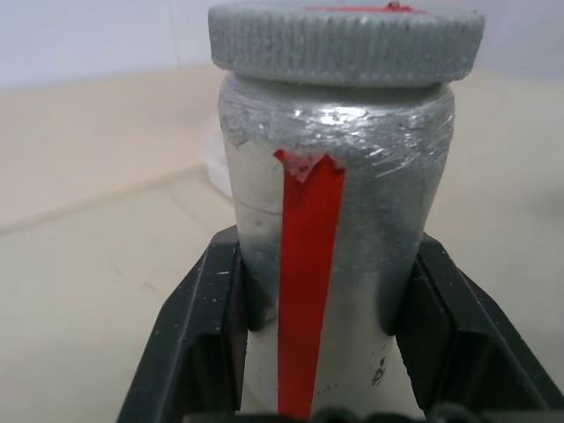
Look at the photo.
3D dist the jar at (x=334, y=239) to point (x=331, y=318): 2 cm
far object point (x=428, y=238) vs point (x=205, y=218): point (x=205, y=218)
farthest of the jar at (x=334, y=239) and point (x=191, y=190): point (x=191, y=190)
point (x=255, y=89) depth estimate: 6 cm
